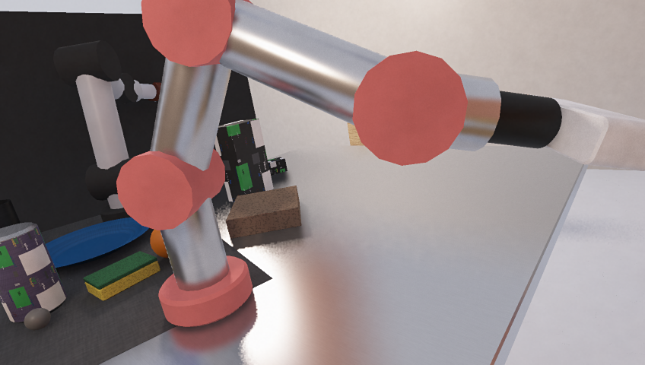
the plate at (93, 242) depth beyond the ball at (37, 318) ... 280mm.
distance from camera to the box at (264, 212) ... 633mm.
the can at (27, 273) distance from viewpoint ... 461mm.
